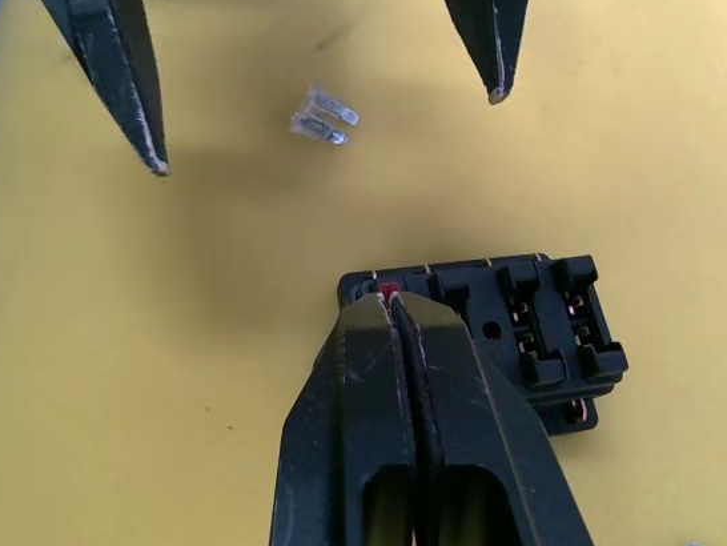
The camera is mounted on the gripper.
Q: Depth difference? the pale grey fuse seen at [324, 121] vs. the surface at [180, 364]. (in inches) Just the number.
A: 1.3
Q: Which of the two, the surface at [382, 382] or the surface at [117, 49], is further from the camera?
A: surface at [117, 49]
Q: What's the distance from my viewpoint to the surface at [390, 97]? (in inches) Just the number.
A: 6.9
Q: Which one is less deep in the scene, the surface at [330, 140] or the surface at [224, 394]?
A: surface at [224, 394]
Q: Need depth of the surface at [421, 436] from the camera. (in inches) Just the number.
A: 2.5
